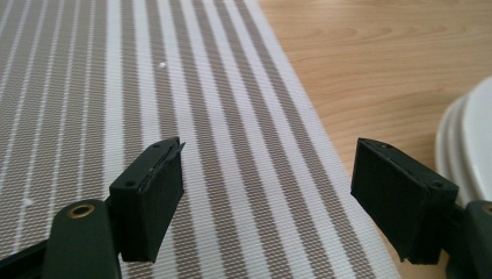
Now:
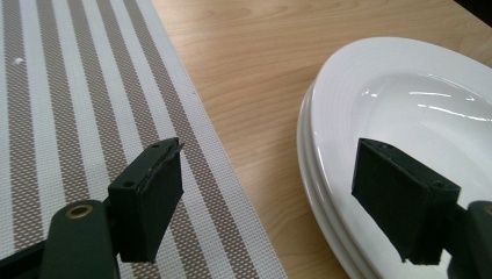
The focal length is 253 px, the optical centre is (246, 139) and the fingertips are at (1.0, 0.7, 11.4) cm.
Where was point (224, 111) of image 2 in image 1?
[340, 129]
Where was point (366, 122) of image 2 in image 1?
out of view
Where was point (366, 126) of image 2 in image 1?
out of view
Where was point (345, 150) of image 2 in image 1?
out of view
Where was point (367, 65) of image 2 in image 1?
out of view
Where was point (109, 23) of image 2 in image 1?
[229, 32]
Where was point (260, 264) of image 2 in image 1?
out of view
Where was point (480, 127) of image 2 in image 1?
out of view
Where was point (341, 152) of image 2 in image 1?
out of view
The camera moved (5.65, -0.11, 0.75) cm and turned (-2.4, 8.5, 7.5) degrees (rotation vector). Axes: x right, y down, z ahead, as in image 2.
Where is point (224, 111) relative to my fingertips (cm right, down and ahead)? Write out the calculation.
In image 1: (340, 129)
Lens distortion: small
Without the rotation = (340, 129) rotated by (2.4, -8.5, -7.5) degrees = (297, 110)
Shift in x = 297 - 224 = 73 px
Pixels from centre = 297 - 246 = 51 px
Depth = (focal length · move right - pixels from centre · move ahead) / shift = (253 · 5.65 - 51 · 0.75) / 73 = (1429.45 - 38.25) / 73 = 1391.2 / 73 = 19.1 cm
Right of the camera = (x - centre x) · depth / focal length = (224 - 246) · 19.1 / 253 = -1.7 cm
Down from the camera = (y - centre y) · depth / focal length = (111 - 139) · 19.1 / 253 = -2.1 cm
From the fingertips = (right, down, depth) - fingertips = (-1.7, -2.1, 19.1) - (1.0, 0.7, 11.4) = (-2.7, -2.8, 7.7) cm
Between the fingers? no
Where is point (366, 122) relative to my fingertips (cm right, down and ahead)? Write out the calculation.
In image 1: out of view, so can't triangulate
Estimated depth ≈ 17.3 cm
Right of the camera = (x - centre x) · depth / focal length = (366 - 246) · 17.3 / 253 = 8.2 cm
Down from the camera = (y - centre y) · depth / focal length = (122 - 139) · 17.3 / 253 = -1.2 cm
From the fingertips = (right, down, depth) - fingertips = (8.2, -1.2, 17.3) - (1.0, 0.7, 11.4) = (7.2, -1.9, 5.9) cm
Between the fingers? no
